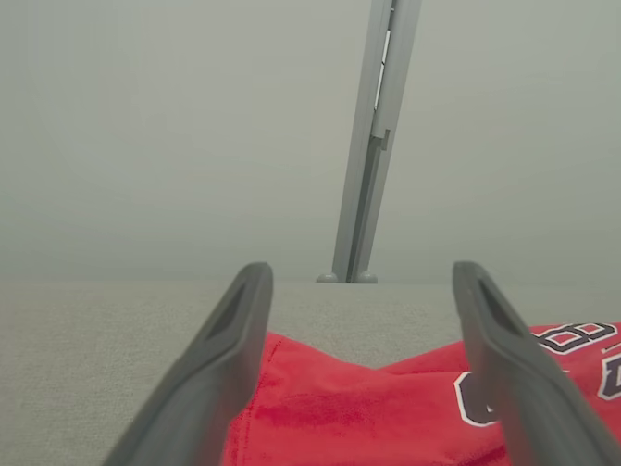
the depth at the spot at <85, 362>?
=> 33.5 cm
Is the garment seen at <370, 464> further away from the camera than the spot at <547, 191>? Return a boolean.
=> false
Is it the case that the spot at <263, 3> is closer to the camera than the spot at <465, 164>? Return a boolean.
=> true
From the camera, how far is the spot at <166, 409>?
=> 7.0 cm
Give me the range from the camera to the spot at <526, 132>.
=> 76.2 cm
